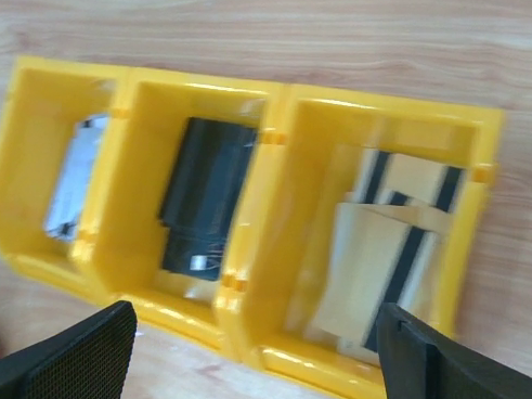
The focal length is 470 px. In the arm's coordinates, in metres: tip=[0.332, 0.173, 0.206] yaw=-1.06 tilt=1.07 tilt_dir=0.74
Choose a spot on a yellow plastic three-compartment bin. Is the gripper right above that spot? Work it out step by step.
Yellow plastic three-compartment bin: at (318, 124)
Where the gripper would land: (364, 321)
Offset right in the picture ≈ -0.018 m
Offset up in the picture ≈ 0.122 m
Picture right, in the arm's axes = (cos(yaw), sin(yaw)) = (cos(-1.06), sin(-1.06)) = (0.489, -0.872)
Picture up, in the arm's axes = (-sin(yaw), cos(yaw)) = (0.872, 0.489)
Move = offset right * picture right + offset up * picture up = -0.018 * (0.489, -0.872) + 0.122 * (0.872, 0.489) = (0.098, 0.075) m
Goal = tip + move = (0.332, 0.173) + (0.098, 0.075) = (0.430, 0.248) m
Distance to move = sqrt(0.098^2 + 0.075^2) = 0.123 m
Lined up (within 0.02 m)? 0.123 >= 0.02, so no
